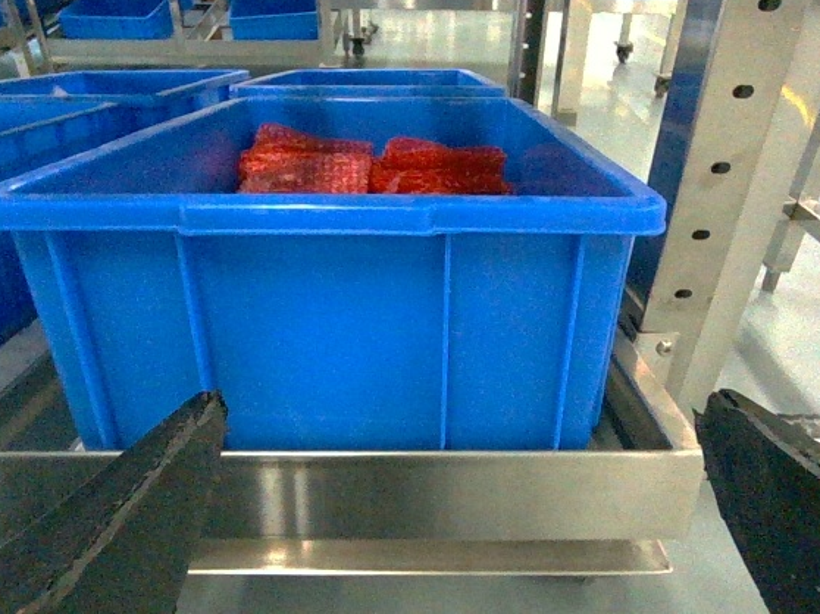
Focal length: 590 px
**Question:** What's the lateral misalignment of the perforated steel post at x=741, y=159 relative to the jaws, in mm? Digits only. Use signs: + is left.
**Answer:** -200

**Question:** Give the along-axis distance from the fingertip plane to the perforated steel post at x=741, y=159. Measure in mm. Digits only.
**Answer:** 288

